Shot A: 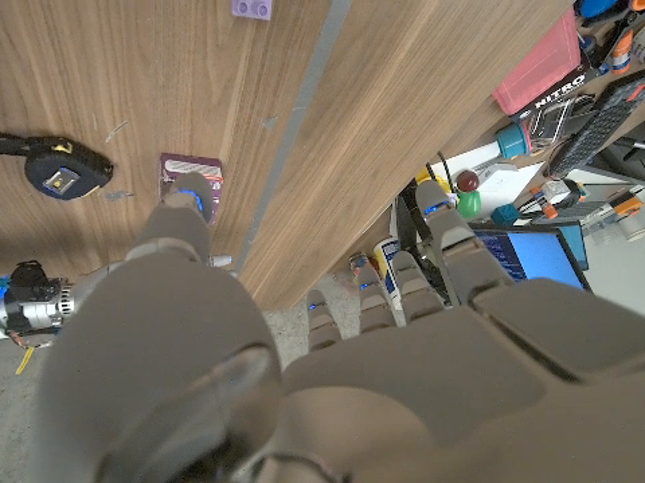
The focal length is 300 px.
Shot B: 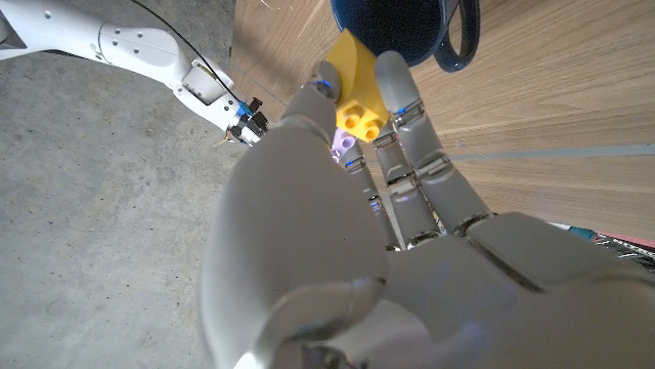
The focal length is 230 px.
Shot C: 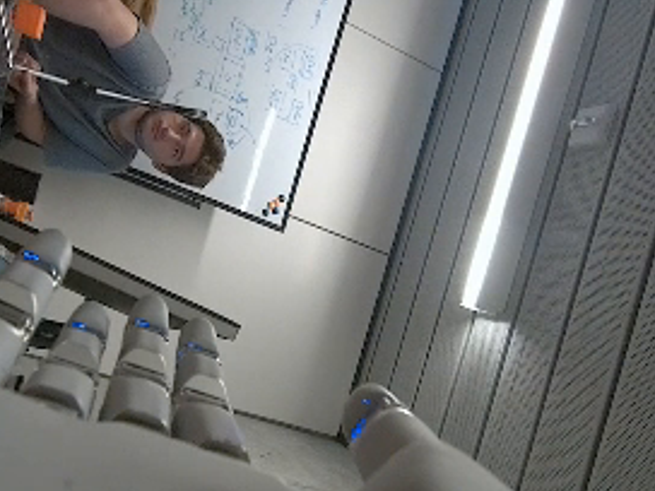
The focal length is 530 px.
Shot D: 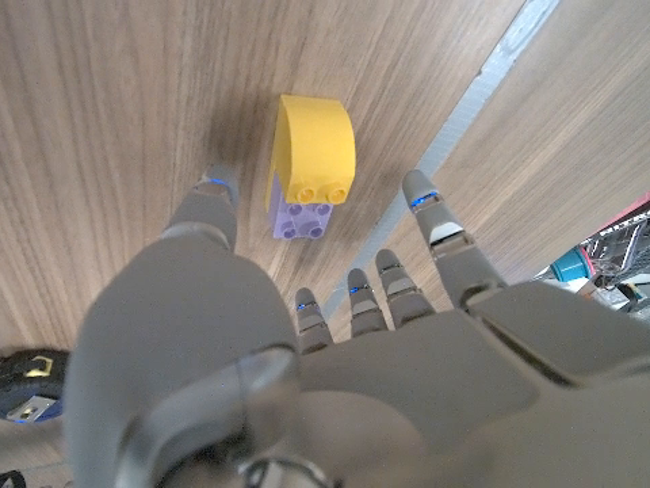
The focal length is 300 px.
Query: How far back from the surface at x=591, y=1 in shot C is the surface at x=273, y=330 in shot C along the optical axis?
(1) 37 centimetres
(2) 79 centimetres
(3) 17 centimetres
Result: (1)
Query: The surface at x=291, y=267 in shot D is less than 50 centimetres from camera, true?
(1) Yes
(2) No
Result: (1)
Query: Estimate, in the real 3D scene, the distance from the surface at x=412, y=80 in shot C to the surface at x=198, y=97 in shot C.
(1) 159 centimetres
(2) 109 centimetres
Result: (2)
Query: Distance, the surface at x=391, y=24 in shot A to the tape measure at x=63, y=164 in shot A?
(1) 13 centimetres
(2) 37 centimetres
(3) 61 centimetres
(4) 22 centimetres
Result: (2)
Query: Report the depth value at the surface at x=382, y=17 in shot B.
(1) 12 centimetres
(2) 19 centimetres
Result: (2)
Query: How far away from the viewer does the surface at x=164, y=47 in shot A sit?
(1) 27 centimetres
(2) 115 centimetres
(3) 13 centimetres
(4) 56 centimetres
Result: (1)
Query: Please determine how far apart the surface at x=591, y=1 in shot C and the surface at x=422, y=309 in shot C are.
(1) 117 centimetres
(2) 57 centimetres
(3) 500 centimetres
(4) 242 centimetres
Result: (1)
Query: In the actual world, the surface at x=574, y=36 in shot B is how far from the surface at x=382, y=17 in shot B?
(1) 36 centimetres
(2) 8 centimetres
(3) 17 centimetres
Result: (3)
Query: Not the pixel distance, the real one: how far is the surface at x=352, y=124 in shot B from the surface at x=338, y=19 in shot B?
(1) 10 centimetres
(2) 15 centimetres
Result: (1)
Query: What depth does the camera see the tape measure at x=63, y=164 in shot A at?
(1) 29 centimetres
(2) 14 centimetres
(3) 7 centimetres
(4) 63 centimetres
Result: (1)
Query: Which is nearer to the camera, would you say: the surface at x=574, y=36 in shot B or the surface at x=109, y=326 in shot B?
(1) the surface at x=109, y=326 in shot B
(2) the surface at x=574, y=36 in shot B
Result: (2)
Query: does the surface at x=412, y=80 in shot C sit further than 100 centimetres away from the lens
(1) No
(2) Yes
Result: (2)
